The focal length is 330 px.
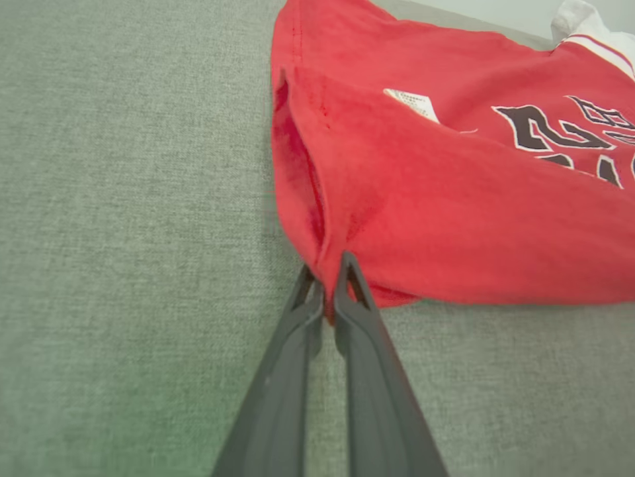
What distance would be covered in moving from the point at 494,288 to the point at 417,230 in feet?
0.12

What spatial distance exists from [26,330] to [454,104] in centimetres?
20.5

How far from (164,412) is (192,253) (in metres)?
0.05

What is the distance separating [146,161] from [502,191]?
15.0 cm

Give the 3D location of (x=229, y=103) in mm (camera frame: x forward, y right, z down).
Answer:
(149, -41, -63)

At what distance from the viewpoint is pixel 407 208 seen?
5.13 inches

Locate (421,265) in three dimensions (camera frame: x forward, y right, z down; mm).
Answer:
(120, 39, 10)

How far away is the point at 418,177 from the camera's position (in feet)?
0.45

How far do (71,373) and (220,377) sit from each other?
4.1 cm

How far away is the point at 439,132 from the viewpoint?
0.14 metres

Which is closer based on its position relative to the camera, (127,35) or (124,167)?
(124,167)

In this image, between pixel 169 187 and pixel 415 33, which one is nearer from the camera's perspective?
pixel 169 187

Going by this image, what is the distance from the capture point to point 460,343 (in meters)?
0.12

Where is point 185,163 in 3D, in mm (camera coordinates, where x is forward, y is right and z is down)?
(128, -52, -30)

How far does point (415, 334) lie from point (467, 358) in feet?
0.07

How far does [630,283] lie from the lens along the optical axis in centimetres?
14.2

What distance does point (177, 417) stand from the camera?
9.0 centimetres

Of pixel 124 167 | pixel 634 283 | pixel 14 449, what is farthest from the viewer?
pixel 634 283

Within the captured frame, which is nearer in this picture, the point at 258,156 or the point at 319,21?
the point at 258,156

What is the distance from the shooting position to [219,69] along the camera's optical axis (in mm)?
159

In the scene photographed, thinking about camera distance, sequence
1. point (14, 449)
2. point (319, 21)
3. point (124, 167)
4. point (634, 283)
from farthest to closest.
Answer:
point (319, 21) > point (634, 283) > point (124, 167) > point (14, 449)

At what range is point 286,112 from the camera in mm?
141

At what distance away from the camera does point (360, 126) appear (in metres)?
0.14
